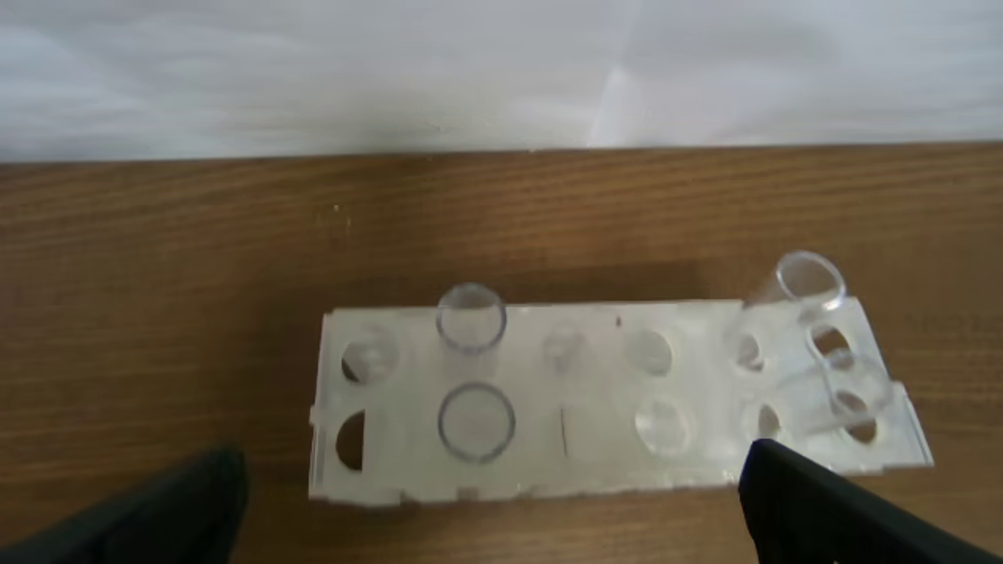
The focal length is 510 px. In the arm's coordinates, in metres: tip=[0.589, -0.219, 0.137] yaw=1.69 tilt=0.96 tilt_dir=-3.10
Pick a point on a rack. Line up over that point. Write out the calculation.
Rack: at (611, 398)
Where the gripper would land: (480, 495)
Gap right in the picture ≈ 0.039 m
Gap up in the picture ≈ 0.030 m
Picture right, in the arm's axes = (cos(yaw), sin(yaw)) = (cos(1.69), sin(1.69)) = (-0.119, 0.993)
Picture up, in the arm's axes = (-sin(yaw), cos(yaw)) = (-0.993, -0.119)
Move = gap right × picture right + gap up × picture up = 0.039 × (-0.119, 0.993) + 0.030 × (-0.993, -0.119) = (-0.034, 0.035) m
Target = tip + move = (0.589, -0.219) + (-0.034, 0.035) = (0.555, -0.184) m
Length of the move = √((-0.034)² + 0.035²) = 0.049 m
Lined up before the move (within 0.02 m)? 0.049 ≥ 0.02, so no
